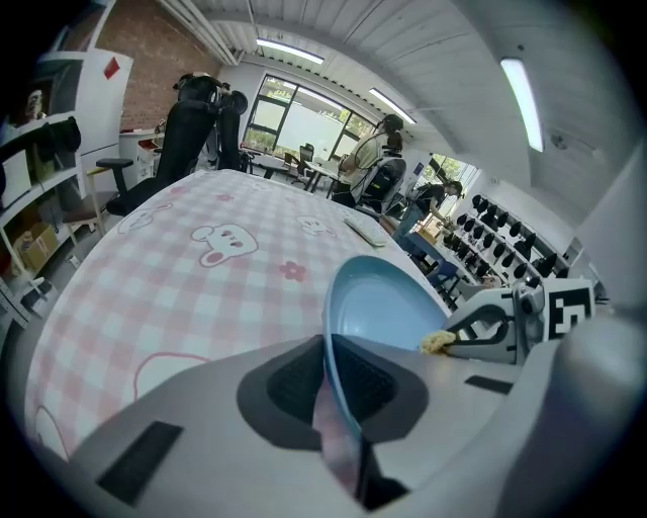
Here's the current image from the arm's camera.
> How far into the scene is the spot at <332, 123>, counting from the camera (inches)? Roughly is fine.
130 inches.
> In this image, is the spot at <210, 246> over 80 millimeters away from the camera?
Yes.
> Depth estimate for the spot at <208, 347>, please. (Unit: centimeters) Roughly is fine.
9 centimeters.
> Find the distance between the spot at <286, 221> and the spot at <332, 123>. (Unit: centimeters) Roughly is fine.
470 centimeters.
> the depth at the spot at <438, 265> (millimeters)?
1583 millimeters.
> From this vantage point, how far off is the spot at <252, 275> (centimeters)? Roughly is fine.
16 centimeters.
